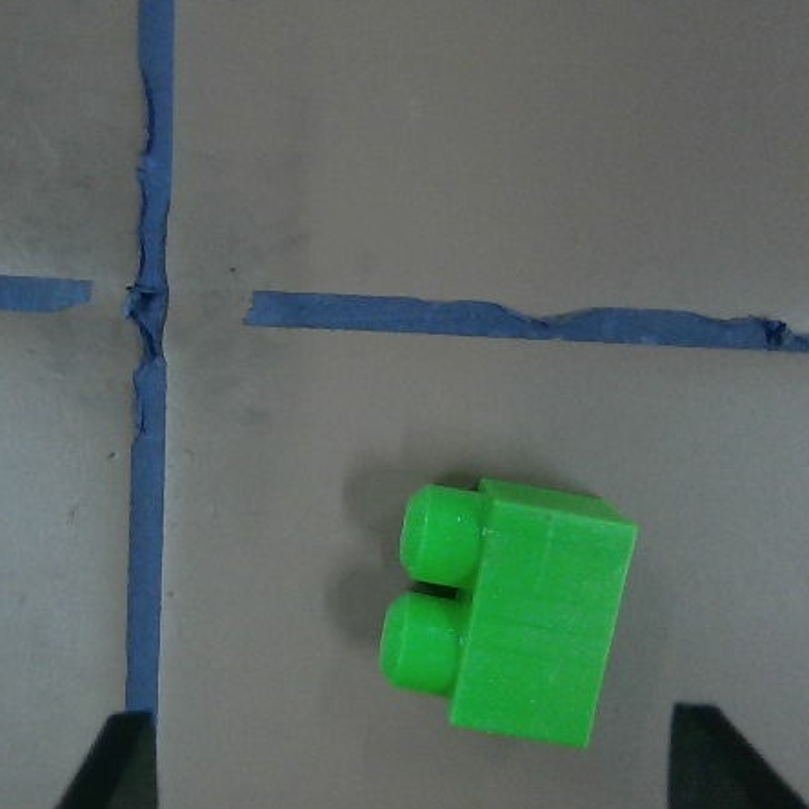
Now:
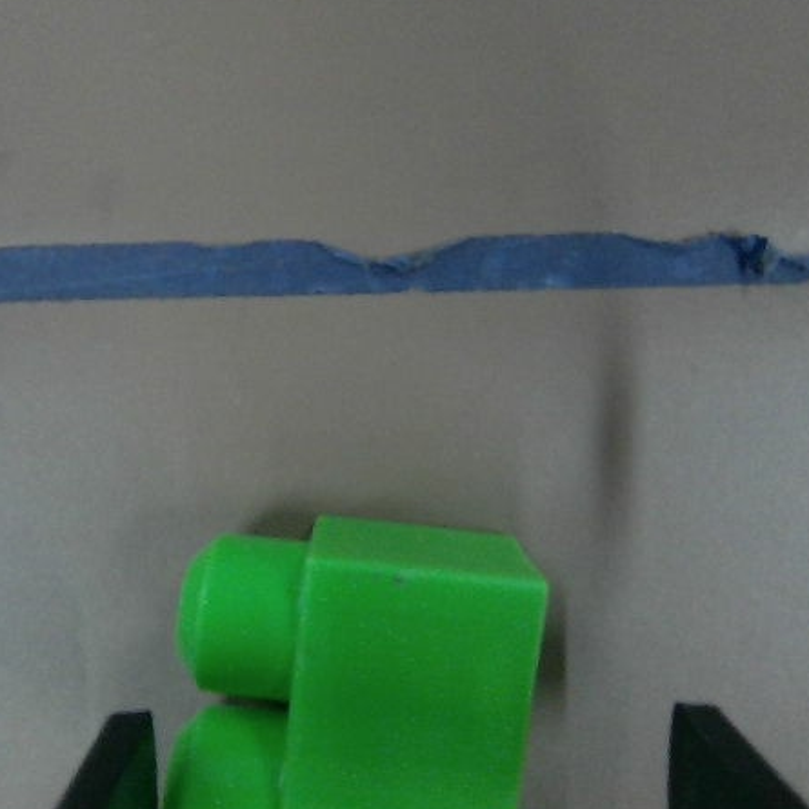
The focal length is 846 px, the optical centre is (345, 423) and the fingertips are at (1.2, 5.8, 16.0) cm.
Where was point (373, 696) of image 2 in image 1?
[526, 588]
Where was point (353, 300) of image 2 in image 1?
[518, 342]
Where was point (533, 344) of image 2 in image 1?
[630, 378]
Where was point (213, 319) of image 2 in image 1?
[426, 348]
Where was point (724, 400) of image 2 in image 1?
[749, 424]
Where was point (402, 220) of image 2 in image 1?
[554, 294]
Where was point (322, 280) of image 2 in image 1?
[498, 328]
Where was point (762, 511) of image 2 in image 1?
[768, 496]
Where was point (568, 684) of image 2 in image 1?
[632, 596]
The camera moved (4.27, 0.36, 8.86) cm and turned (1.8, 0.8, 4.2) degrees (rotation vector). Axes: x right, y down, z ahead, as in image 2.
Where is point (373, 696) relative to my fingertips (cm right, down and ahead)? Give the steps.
Match in image 1: (526, 588)
Lens distortion: small
With the camera's turn undone = (526, 588) rotated by (-1.8, -0.8, -4.2) degrees = (527, 602)
Parallax in x = 527 - 373 = 154 px
Pixels from centre = 527 - 345 = 182 px
Depth = (focal length * move right - pixels from centre * move ahead) / parallax = (846 * 4.27 - 182 * 8.86) / 154 = (3612.42 - 1612.52) / 154 = 1999.9 / 154 = 13.0 cm
Right of the camera = (x - centre x) * depth / focal length = (373 - 345) * 13.0 / 846 = 0.4 cm
Down from the camera = (y - centre y) * depth / focal length = (696 - 423) * 13.0 / 846 = 4.2 cm
From the fingertips = (right, down, depth) - fingertips = (0.4, 4.2, 13.0) - (1.2, 5.8, 16.0) = (-0.8, -1.6, -3.0) cm
Between the fingers? no
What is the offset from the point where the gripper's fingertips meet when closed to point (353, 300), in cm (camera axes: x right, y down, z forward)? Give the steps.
Match in image 1: (518, 342)
Lens distortion: small
With the camera's turn undone = (518, 342) rotated by (-1.8, -0.8, -4.2) degrees = (500, 357)
Parallax in x = 500 - 353 = 147 px
Pixels from centre = 500 - 345 = 155 px
Depth = (focal length * move right - pixels from centre * move ahead) / parallax = (846 * 4.27 - 155 * 8.86) / 147 = (3612.42 - 1373.3) / 147 = 2239.12 / 147 = 15.2 cm
Right of the camera = (x - centre x) * depth / focal length = (353 - 345) * 15.2 / 846 = 0.1 cm
Down from the camera = (y - centre y) * depth / focal length = (300 - 423) * 15.2 / 846 = -2.2 cm
From the fingertips = (right, down, depth) - fingertips = (0.1, -2.2, 15.2) - (1.2, 5.8, 16.0) = (-1.1, -8.0, -0.8) cm
Between the fingers? no
